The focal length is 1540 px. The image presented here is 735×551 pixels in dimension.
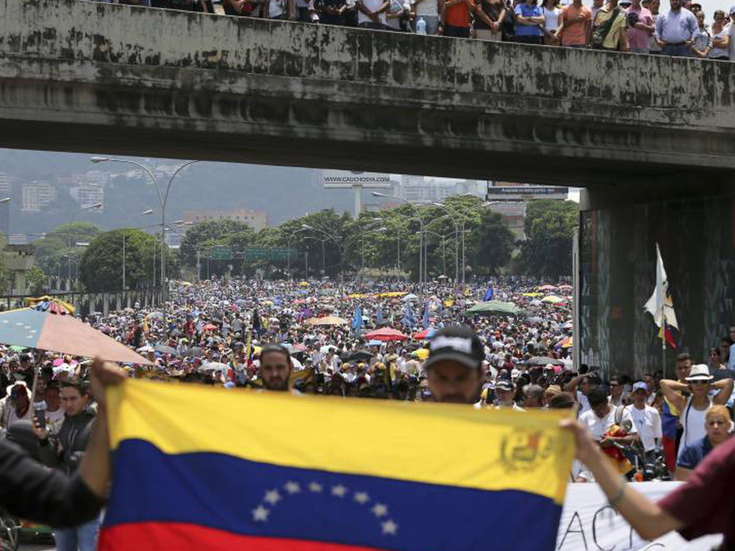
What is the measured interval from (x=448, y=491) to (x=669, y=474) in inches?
326

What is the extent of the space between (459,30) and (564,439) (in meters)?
18.6

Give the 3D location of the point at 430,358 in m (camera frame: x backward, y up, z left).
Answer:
(-5.46, -0.29, -0.22)

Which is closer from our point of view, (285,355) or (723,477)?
(723,477)

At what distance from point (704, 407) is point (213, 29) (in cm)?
1088

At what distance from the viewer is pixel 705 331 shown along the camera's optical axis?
2548cm

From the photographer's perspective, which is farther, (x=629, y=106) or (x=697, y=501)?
(x=629, y=106)

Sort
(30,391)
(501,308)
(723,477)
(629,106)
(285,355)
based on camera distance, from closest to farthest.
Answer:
(723,477)
(285,355)
(30,391)
(629,106)
(501,308)

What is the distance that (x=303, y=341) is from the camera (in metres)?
59.7

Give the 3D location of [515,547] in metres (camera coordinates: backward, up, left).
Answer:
(-4.63, -0.81, -0.44)

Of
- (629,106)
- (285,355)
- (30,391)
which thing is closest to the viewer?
(285,355)

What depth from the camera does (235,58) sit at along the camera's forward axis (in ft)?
68.9

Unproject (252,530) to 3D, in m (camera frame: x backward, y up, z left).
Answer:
(-4.74, -0.78, 0.35)

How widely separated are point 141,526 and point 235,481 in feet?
1.07

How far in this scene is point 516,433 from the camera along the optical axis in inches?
187

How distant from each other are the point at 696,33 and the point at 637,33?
1.02 metres

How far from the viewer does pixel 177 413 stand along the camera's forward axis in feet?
16.4

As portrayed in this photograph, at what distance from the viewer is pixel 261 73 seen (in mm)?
21150

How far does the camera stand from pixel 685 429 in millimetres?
11939

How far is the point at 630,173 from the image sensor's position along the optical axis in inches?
1078

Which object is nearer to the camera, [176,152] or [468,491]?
[468,491]

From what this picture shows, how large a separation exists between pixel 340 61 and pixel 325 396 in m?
16.8

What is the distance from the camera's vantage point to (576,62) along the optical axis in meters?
23.1
